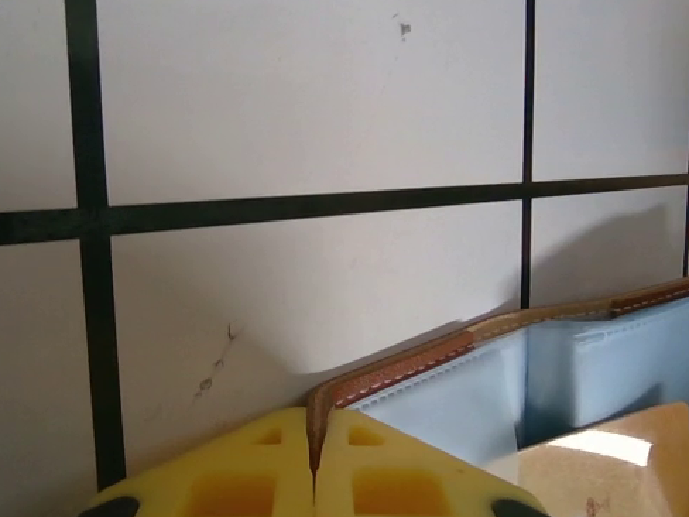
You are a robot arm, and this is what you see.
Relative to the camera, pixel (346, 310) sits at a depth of 4 inches.
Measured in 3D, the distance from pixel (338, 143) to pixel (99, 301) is 2 inches.
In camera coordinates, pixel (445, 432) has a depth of 4 inches.
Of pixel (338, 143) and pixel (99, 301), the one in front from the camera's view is pixel (99, 301).
